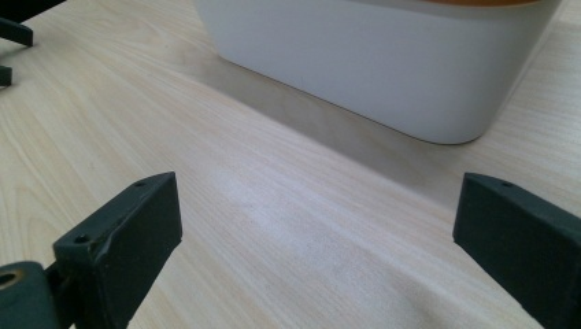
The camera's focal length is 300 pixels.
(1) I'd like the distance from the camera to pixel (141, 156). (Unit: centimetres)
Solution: 21.8cm
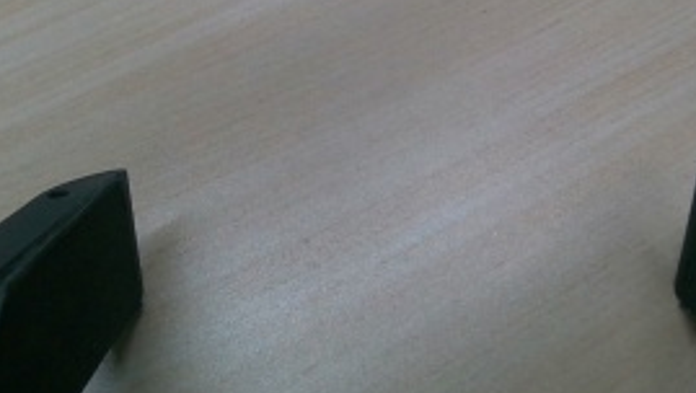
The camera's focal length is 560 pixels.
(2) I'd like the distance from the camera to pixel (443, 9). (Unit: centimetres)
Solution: 12.8cm
